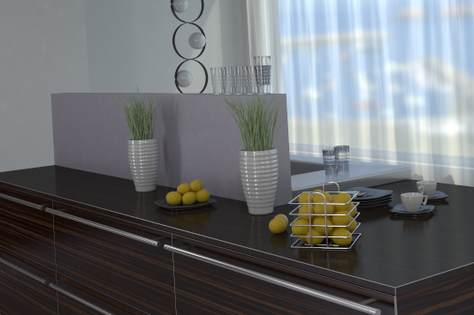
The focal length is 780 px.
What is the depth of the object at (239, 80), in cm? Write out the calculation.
Edge pixels: (239, 66), (240, 94)
True size ≈ 12.0 cm
Apparent size = sqrt((240 - 239)^2 + (94 - 66)^2) = 28 px
Depth = focal length * true size / apparent size = 780 * 12.0 / 28 = 334.3 cm
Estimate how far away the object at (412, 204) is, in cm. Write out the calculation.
Edge pixels: (391, 208), (433, 211)
True size ≈ 15.5 cm
Apparent size = sqrt((433 - 391)^2 + (211 - 208)^2) = 42 px
Depth = focal length * true size / apparent size = 780 * 15.5 / 42 = 287.9 cm
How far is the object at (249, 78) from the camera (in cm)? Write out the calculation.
Edge pixels: (247, 66), (249, 94)
True size ≈ 12.0 cm
Apparent size = sqrt((249 - 247)^2 + (94 - 66)^2) = 28 px
Depth = focal length * true size / apparent size = 780 * 12.0 / 28 = 334.3 cm
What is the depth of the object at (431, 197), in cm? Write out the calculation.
Edge pixels: (416, 182), (446, 201)
True size ≈ 14.2 cm
Apparent size = sqrt((446 - 416)^2 + (201 - 182)^2) = 36 px
Depth = focal length * true size / apparent size = 780 * 14.2 / 36 = 307.7 cm
